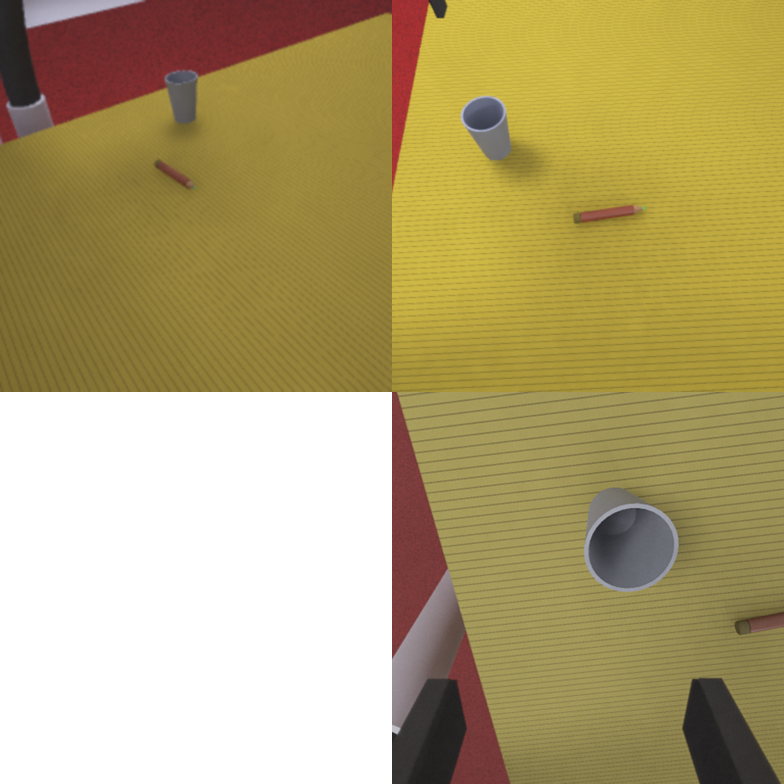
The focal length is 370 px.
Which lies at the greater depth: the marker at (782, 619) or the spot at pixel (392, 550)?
The more distant is the spot at pixel (392, 550).

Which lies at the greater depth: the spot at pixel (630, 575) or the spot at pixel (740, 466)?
The more distant is the spot at pixel (740, 466).

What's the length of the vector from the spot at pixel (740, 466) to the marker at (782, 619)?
Roughly 17.2 centimeters in a straight line.

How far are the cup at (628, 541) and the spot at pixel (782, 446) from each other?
That's roughly 15.8 centimeters.

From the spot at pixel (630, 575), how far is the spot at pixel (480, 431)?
About 17.6 centimeters.

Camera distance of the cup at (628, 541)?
Somewhere near 34.3 centimeters.

